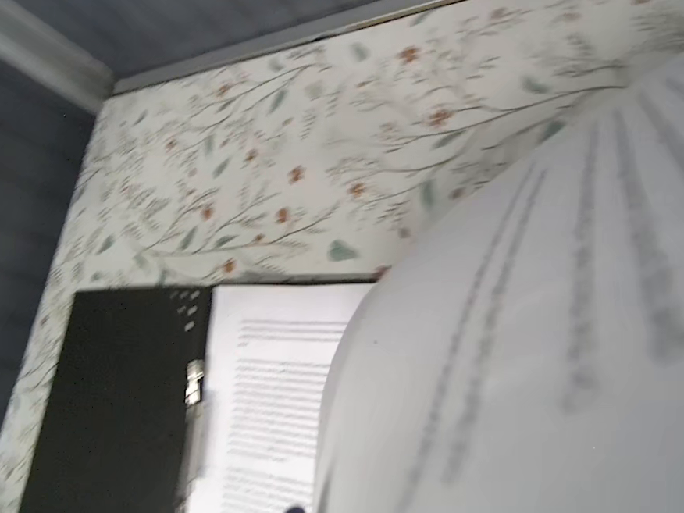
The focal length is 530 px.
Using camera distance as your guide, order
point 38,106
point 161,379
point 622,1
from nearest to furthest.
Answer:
point 622,1
point 161,379
point 38,106

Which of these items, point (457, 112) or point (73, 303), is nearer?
point (457, 112)

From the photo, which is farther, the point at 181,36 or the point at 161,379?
the point at 181,36

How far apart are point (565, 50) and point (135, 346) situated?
0.481 metres

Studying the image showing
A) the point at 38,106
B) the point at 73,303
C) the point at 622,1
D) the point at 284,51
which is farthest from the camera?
the point at 38,106

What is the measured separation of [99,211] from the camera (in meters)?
0.674

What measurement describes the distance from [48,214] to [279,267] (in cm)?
45.3

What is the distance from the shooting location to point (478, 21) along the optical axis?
1.470 feet

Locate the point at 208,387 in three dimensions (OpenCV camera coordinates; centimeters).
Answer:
(-12.1, 10.9, 47.0)

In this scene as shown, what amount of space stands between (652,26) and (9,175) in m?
0.746

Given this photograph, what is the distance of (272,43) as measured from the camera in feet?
1.973

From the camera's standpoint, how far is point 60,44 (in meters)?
0.716

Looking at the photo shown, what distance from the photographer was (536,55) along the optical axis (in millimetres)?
411

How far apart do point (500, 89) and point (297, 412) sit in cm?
29.0

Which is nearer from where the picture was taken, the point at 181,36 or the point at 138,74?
the point at 181,36

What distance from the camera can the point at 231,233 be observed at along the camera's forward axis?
532mm

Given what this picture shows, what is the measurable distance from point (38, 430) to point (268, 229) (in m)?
0.366

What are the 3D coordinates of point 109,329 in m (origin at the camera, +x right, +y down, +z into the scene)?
(-0.264, 0.077, 0.586)

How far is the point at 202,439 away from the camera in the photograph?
18.10 inches

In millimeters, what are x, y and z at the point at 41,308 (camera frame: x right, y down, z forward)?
(-398, 64, 678)

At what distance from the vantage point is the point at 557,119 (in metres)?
0.387

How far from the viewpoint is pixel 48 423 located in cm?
59.6

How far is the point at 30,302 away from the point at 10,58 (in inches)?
12.49
